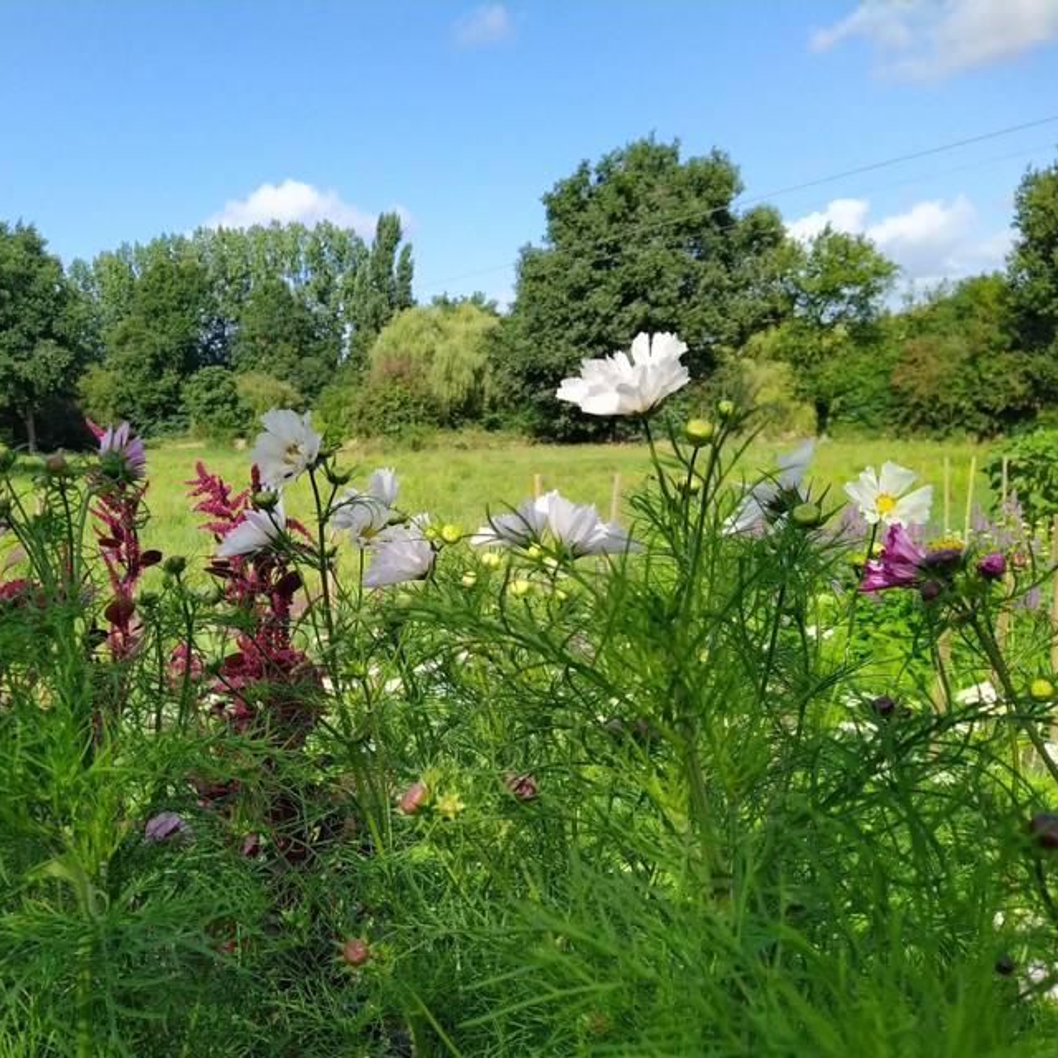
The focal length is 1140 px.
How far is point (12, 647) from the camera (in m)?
0.687
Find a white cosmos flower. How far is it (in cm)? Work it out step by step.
Location: (557, 526)
Edges: (471, 534), (625, 531)
Apparent size = √((625 - 471)² + (534 - 531)²) = 154 px
Real size ≈ 9.4 cm
Distance = focal length × real size / apparent size = 1140 × 9.4 / 154 = 69.6 cm
